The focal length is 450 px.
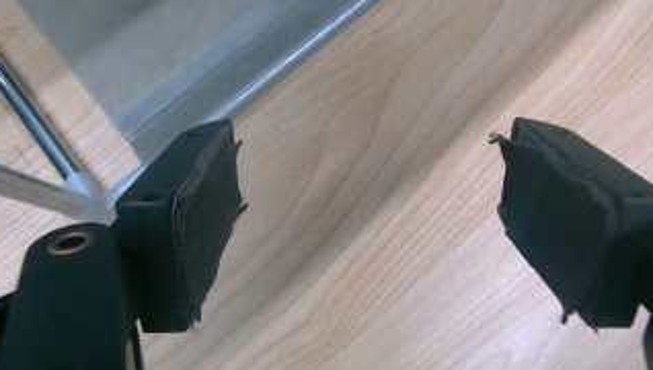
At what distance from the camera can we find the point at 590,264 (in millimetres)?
77

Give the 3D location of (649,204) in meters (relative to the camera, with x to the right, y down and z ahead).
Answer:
(0.052, 0.003, 0.070)

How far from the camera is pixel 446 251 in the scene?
204 mm

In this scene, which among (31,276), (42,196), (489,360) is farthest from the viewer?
(489,360)

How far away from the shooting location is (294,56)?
0.748ft

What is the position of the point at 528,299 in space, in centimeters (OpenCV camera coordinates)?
(9.0, 5.1, 19.7)

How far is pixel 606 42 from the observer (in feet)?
0.73

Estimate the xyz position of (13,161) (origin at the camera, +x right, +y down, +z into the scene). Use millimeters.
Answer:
(-155, -12, 226)

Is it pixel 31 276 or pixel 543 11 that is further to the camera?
pixel 543 11

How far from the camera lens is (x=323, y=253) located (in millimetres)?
207

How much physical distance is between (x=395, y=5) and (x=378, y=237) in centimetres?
12.4

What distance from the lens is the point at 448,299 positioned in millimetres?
199

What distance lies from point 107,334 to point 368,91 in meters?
0.19

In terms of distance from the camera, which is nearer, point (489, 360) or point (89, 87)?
point (489, 360)

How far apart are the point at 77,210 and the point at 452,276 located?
0.535 feet

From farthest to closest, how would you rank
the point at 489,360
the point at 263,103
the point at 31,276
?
the point at 263,103, the point at 489,360, the point at 31,276

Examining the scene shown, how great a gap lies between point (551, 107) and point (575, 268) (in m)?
0.16

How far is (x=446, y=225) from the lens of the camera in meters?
0.21

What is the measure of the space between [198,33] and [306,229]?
0.392ft

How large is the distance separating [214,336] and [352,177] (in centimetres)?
9.4

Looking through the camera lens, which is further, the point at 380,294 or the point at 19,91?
the point at 19,91

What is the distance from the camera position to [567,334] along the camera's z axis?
19.3cm

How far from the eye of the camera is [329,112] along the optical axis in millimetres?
222
